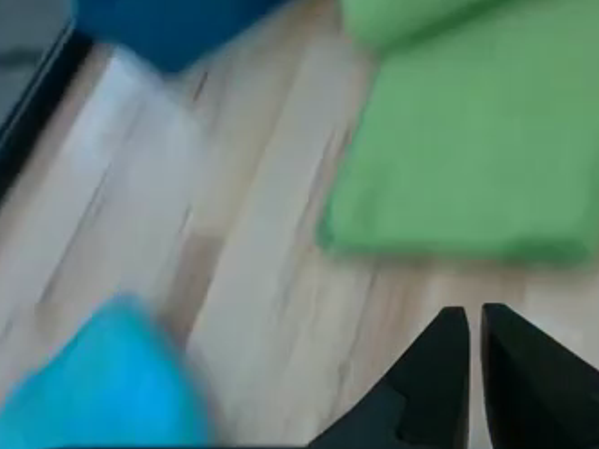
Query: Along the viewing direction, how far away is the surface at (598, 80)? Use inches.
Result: It's 10.7 in away.
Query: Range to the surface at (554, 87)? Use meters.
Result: 0.282 m, roughly.
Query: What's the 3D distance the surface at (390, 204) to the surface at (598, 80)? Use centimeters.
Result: 12.3 cm
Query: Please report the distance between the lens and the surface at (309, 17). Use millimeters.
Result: It's about 414 mm away.
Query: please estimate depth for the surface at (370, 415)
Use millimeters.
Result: Approximately 64 mm.
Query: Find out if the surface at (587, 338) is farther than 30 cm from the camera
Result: No
